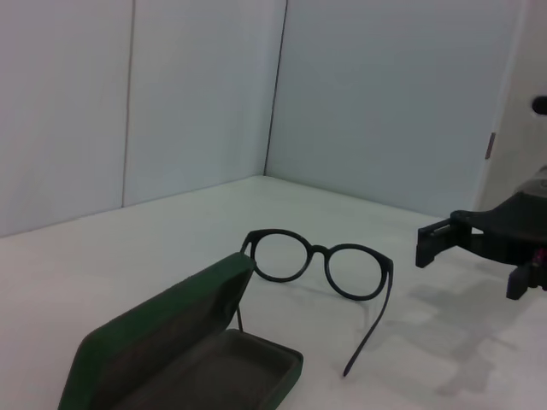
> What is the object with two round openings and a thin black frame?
It is a pair of eyeglasses.
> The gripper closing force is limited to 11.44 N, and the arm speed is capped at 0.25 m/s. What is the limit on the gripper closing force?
The gripper closing force is limited to 11.44 N.
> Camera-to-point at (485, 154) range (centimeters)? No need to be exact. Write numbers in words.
Eighty-three centimetres.
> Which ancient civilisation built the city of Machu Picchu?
Machu Picchu was built by the Inca civilisation.
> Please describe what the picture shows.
The picture shows a pair of black round-framed glasses on a white surface behind an open dark green case, with part of a black gripper at the right and pale panels in the background.
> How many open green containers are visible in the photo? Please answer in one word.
One
